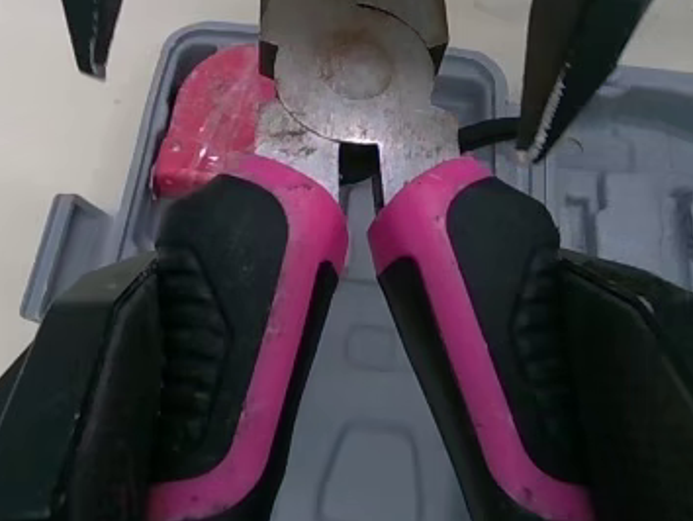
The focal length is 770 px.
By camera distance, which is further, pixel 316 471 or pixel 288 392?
pixel 316 471

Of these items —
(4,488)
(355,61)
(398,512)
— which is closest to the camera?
(4,488)

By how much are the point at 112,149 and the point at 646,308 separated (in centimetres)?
22.3

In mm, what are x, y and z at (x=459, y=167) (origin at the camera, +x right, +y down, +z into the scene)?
(13, -11, 92)

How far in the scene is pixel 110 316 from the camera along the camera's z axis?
0.07 m

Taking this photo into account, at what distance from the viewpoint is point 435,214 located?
0.09 m

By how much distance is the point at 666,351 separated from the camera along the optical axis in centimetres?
6.5

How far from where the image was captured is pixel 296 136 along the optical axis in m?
0.10

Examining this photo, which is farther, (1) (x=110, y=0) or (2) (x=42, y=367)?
(1) (x=110, y=0)

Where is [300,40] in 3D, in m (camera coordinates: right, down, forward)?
(-0.006, -0.030, 0.103)

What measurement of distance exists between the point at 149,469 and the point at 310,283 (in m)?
0.03

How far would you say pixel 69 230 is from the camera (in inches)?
8.53

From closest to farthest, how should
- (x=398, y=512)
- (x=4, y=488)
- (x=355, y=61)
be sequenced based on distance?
(x=4, y=488), (x=355, y=61), (x=398, y=512)

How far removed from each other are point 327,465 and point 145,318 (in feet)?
0.51

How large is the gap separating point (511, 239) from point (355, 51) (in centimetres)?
3.7

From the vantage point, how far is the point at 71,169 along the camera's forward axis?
256mm

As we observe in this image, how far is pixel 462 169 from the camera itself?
0.09 meters

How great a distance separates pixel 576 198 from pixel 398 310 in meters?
0.18

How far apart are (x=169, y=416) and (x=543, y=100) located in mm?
75

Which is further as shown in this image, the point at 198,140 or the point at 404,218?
the point at 198,140

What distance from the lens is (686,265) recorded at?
0.826ft

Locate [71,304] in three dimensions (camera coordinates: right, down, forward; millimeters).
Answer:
(-25, 4, 69)

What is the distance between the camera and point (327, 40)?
0.10 m
